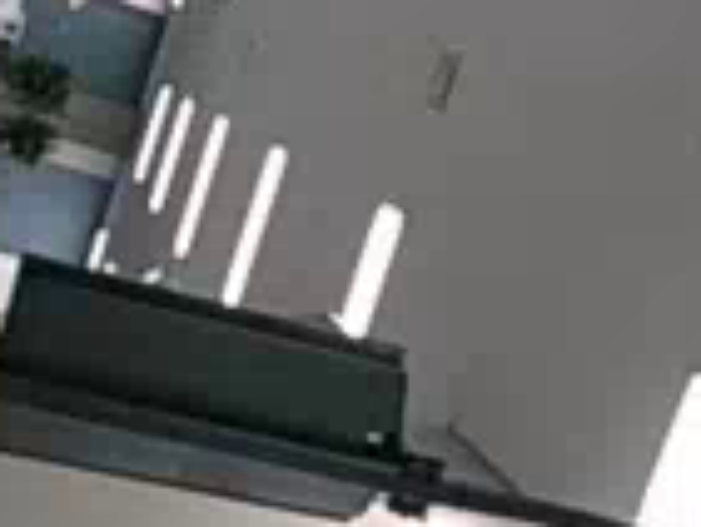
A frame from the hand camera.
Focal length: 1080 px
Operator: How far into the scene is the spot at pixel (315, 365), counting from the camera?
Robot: 185 cm.
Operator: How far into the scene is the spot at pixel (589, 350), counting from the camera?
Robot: 290 cm.
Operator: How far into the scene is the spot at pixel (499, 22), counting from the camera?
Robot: 399 cm.
